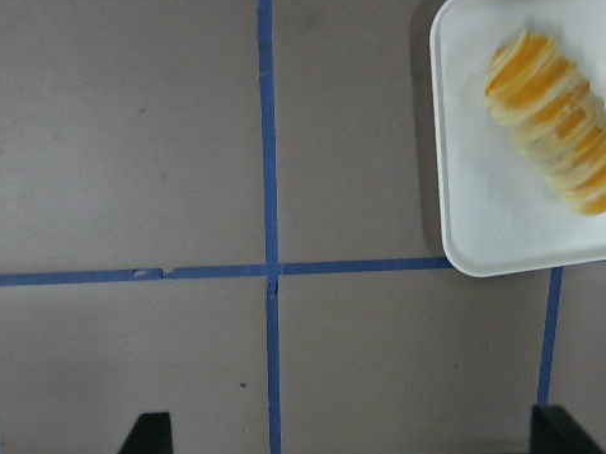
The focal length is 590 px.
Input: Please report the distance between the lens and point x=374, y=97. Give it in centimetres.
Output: 44.4 cm
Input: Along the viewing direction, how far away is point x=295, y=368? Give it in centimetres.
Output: 50.9 cm
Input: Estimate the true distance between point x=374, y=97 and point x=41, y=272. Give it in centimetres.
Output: 29.5 cm
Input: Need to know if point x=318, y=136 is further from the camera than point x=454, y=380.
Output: no
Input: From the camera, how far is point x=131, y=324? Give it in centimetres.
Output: 48.9 cm
